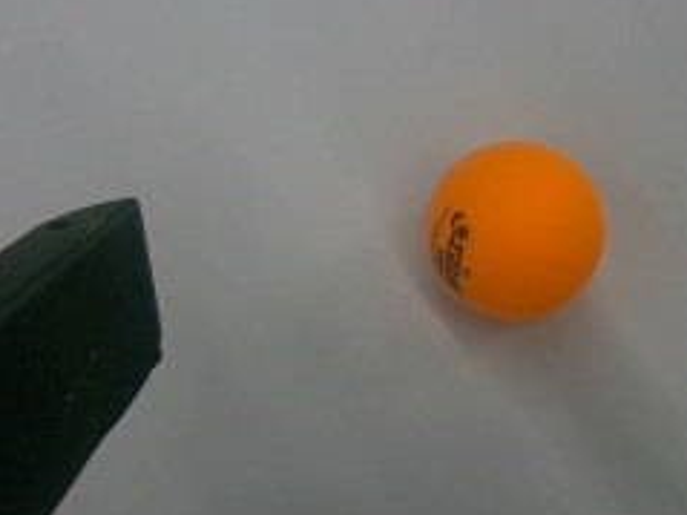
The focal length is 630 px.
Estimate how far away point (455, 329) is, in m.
0.160
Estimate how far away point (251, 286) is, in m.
0.165
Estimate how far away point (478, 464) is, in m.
0.153
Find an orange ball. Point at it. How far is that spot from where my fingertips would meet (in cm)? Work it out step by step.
Where the fingertips would meet: at (468, 266), depth ~ 11.2 cm
Orange ball: at (515, 231), depth ~ 12.7 cm
Ahead = object depth - fingertip depth = 12.7 - 11.2 = 1.5 cm
Right of the fingertips ~ 1.1 cm
Down from the fingertips ~ -0.6 cm
Straight-line distance = sqrt(ahead**2 + right**2 + down**2) = sqrt(1.5**2 + 1.1**2 + (-0.6)**2) = 2.0 cm
